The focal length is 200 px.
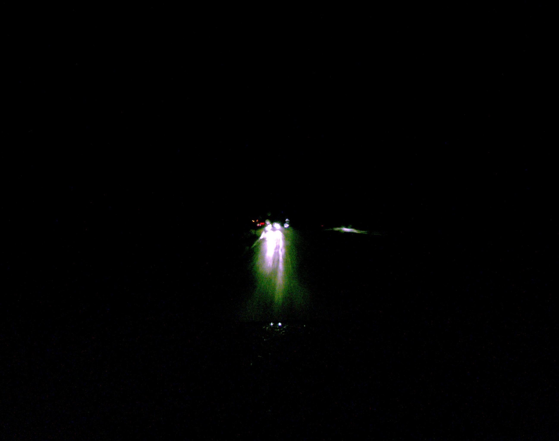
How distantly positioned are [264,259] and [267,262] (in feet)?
2.64

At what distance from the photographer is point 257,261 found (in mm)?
8234

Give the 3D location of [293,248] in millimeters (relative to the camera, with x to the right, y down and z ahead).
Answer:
(757, 1544, 11645)

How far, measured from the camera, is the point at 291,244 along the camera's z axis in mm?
13829

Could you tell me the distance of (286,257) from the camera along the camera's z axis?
29.8ft

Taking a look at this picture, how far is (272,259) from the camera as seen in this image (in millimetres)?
8532

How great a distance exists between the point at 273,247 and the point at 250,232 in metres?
10.4

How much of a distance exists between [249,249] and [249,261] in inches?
115

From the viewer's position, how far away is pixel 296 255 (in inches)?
378

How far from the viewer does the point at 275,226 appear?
121 ft

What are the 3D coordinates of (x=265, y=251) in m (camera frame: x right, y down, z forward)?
(-0.84, 1.62, 11.01)

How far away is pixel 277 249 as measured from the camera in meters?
11.5

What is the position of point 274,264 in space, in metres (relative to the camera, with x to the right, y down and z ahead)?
(-0.25, 1.62, 7.69)

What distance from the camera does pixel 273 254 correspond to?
988 cm

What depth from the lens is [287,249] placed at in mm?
11356
